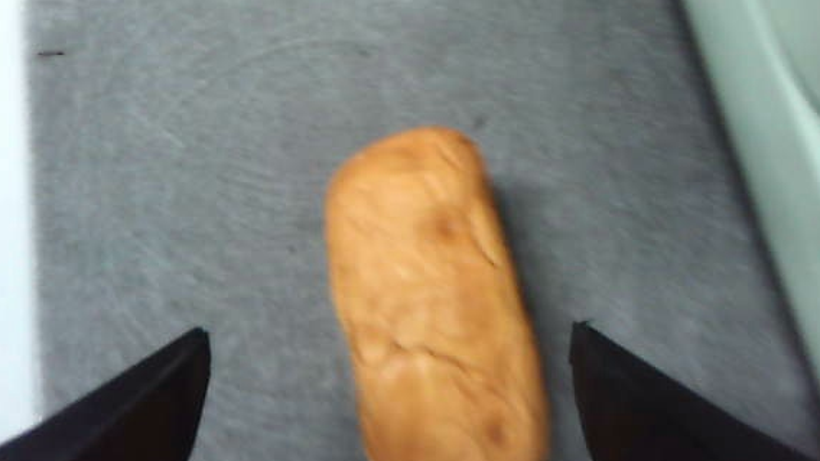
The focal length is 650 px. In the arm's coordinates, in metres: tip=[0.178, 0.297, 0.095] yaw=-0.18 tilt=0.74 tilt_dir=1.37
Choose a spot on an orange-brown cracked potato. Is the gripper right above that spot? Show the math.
Orange-brown cracked potato: at (454, 409)
Spot straight below the gripper: (390, 364)
Offset right in the picture ≈ 0.014 m
Offset up in the picture ≈ -0.010 m
Picture right, in the arm's axes = (cos(yaw), sin(yaw)) = (cos(-0.18), sin(-0.18)) = (0.984, -0.179)
Picture up, in the arm's axes = (-sin(yaw), cos(yaw)) = (0.179, 0.984)
Move = offset right · picture right + offset up · picture up = 0.014 · (0.984, -0.179) + (-0.010) · (0.179, 0.984) = (0.012, -0.012) m
Goal = tip + move = (0.178, 0.297) + (0.012, -0.012) = (0.190, 0.285) m
Length of the move = √(0.012² + (-0.012)²) = 0.017 m
Lined up (within 0.02 m)? 0.017 < 0.02, so yes
